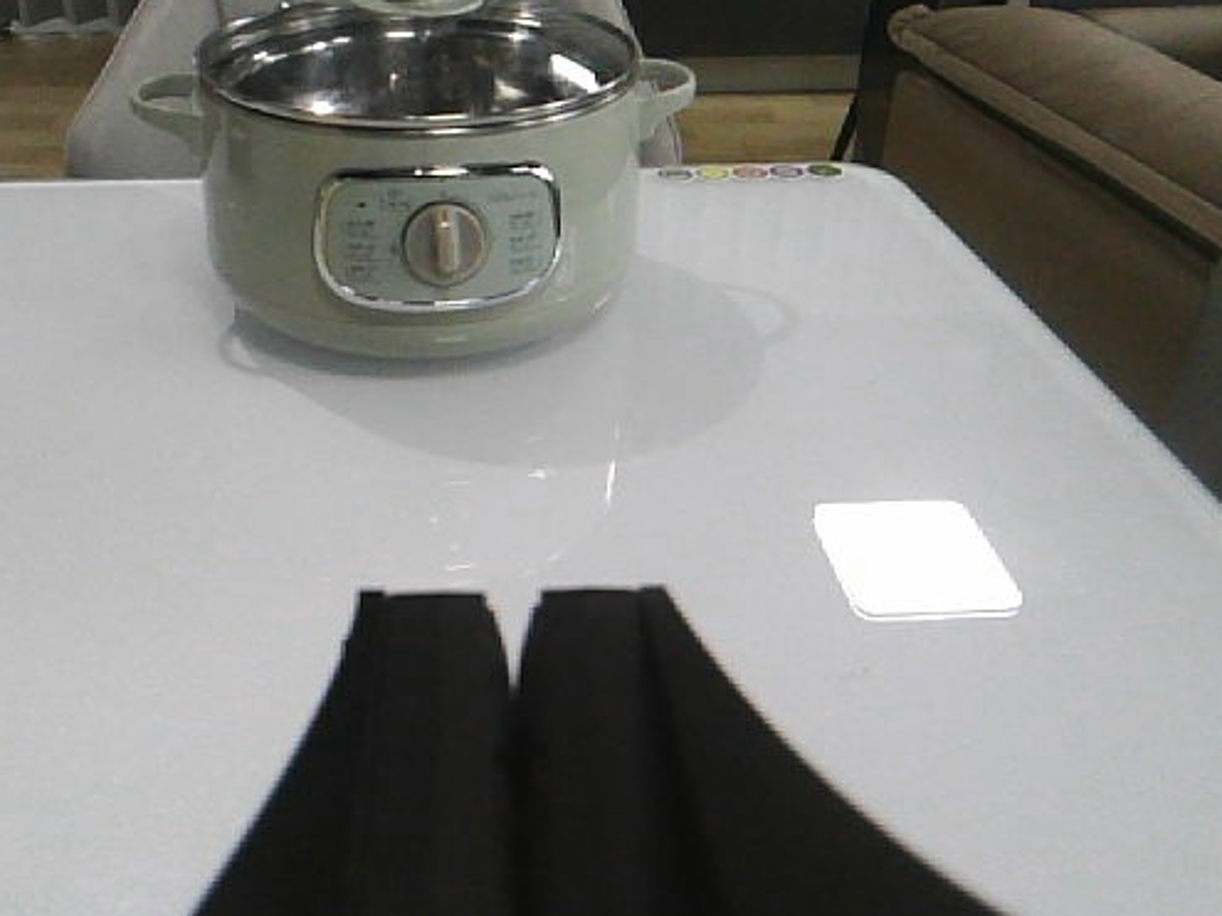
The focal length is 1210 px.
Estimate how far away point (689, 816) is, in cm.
8.5
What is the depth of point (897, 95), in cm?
174.7
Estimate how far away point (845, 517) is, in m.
0.54
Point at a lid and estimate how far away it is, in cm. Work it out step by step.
Location: (324, 48)
Edge pixels: (224, 27), (633, 44)
Apparent size = sqrt((633 - 224)^2 + (44 - 27)^2) = 409 px
True size ≈ 23.0 cm
Distance from the camera = focal length * true size / apparent size = 1210 * 23.0 / 409 = 68.0 cm
